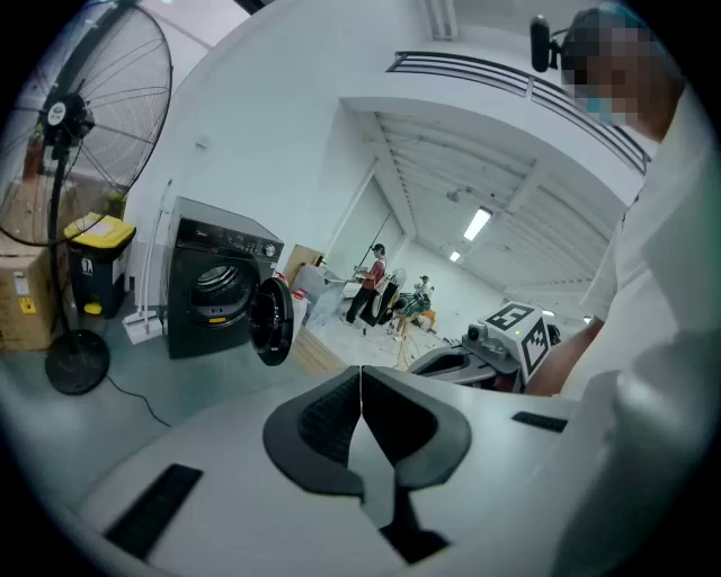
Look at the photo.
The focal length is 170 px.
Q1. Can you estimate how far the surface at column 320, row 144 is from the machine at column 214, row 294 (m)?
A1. 1.70 m

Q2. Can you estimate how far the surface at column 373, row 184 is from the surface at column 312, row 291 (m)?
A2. 2.18 m

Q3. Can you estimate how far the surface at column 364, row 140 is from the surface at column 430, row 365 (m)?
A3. 2.62 m

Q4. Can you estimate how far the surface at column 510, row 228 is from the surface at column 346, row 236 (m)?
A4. 2.76 m

